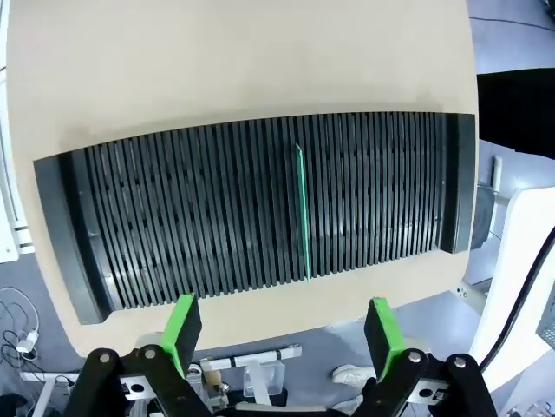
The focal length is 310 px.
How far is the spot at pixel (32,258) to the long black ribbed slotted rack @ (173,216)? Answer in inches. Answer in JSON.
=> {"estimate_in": 51.1}
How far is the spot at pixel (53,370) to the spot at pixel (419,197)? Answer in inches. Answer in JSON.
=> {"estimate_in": 74.3}
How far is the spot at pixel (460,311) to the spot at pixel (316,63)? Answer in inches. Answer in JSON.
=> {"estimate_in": 84.5}
